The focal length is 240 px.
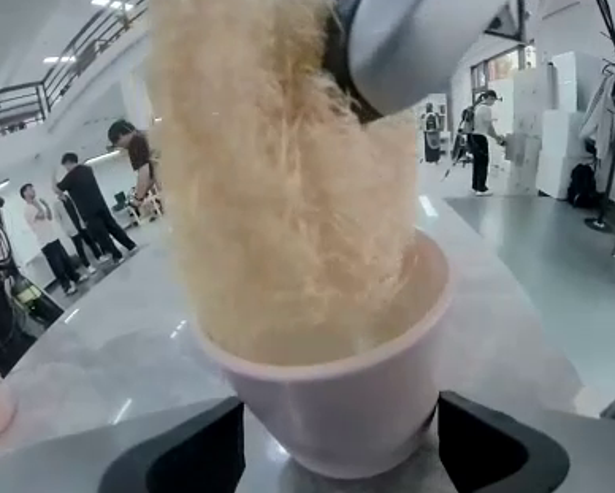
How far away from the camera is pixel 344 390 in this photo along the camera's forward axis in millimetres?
64

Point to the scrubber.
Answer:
[259,179]

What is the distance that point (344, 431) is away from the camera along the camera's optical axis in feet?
0.251

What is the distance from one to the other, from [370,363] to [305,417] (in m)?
0.037

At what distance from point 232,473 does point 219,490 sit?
0.011 meters

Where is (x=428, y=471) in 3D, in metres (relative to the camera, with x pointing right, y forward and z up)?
(0.051, 0.069, -0.099)

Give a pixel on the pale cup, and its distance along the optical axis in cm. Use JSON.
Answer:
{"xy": [330, 387], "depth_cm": 6.3}

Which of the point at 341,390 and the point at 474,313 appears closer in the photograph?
the point at 341,390

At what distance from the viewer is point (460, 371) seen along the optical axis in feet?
0.358

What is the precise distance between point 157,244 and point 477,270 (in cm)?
61.5

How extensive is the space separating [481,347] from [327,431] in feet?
0.365

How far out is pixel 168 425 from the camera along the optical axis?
0.401 feet

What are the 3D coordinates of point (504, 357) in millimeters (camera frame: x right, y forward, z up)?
(120, 106, -65)

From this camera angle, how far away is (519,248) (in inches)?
52.28

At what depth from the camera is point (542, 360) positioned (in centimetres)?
9.3

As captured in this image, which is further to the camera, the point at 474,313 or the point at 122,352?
the point at 122,352

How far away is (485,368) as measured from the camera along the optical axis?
0.105m

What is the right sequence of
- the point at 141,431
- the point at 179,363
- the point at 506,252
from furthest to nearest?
the point at 506,252, the point at 179,363, the point at 141,431

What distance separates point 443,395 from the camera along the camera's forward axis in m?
0.093
